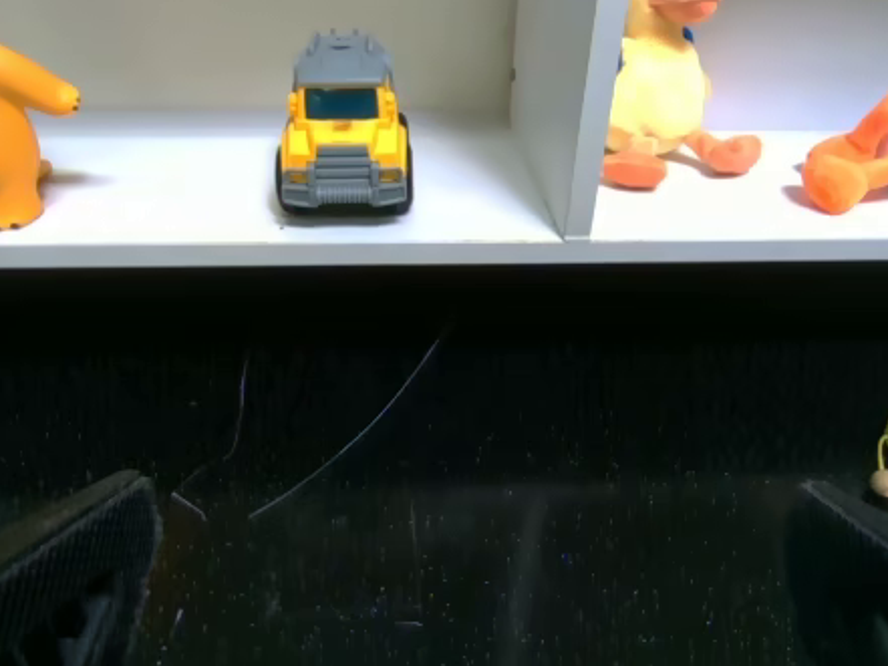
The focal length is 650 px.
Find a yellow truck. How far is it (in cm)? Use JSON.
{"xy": [343, 170], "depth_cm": 28.1}
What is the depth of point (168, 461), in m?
0.309
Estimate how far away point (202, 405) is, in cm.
34.3
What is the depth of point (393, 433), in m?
0.329
